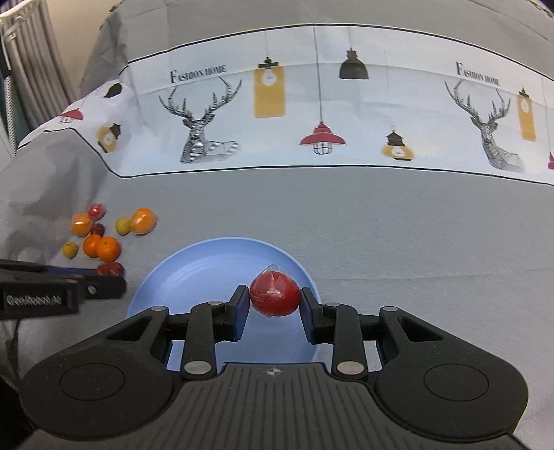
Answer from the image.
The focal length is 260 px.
The physical width of the red wrapped fruit at column 274, row 293 comes out to 0.029 m.
The actual distance between the blue plate at column 194, row 277 and the red wrapped fruit at column 274, row 293 is close to 0.179 m.
Between the blue plate at column 194, row 277 and the red wrapped fruit at column 274, row 293, the one that lies farther from the camera is the blue plate.
